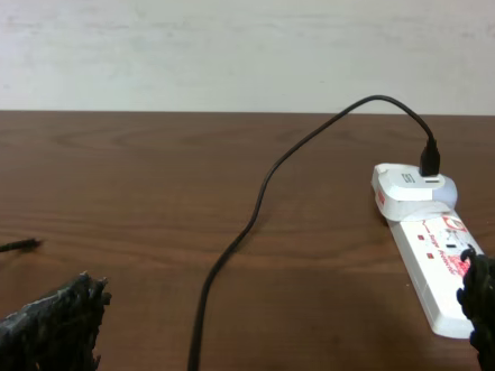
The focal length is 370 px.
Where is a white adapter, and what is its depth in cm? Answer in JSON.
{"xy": [415, 198], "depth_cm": 32.4}
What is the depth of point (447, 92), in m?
0.591
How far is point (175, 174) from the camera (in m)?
0.453
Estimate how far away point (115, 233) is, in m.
0.359
